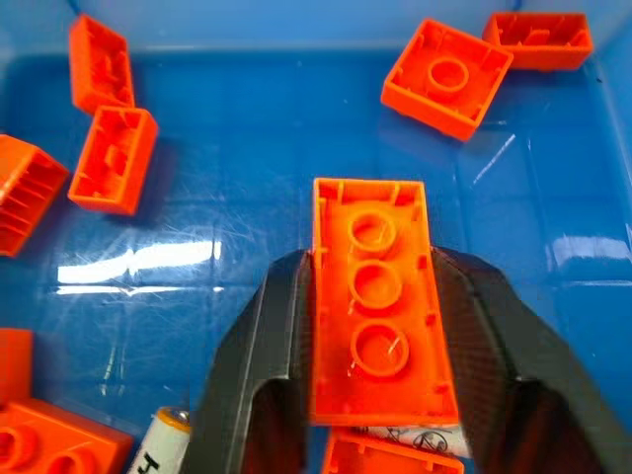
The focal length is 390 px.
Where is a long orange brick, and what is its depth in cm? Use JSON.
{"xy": [380, 311], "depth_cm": 10.1}
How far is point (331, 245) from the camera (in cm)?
11.6
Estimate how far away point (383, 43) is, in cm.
15.2
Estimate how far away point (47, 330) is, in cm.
12.0
